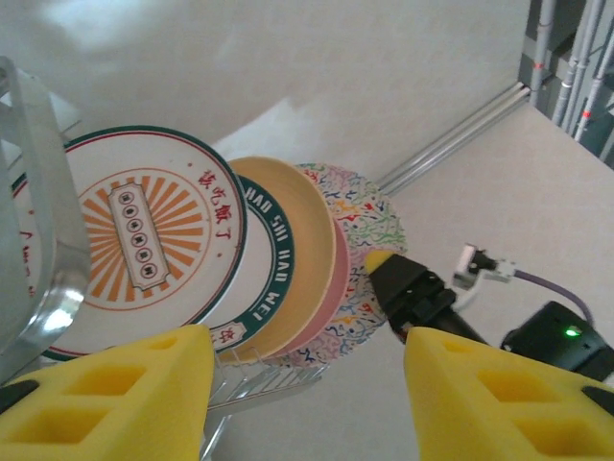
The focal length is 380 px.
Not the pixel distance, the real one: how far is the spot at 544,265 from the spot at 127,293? 68.5 cm
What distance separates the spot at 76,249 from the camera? 17.9 cm
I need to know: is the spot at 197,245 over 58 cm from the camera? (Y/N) N
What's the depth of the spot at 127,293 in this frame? 25.4 cm
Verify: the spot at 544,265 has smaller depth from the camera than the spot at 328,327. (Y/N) N
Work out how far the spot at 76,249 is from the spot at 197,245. 9.7 cm
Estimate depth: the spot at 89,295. 25.3 cm
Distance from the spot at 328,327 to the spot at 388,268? 9.3 cm
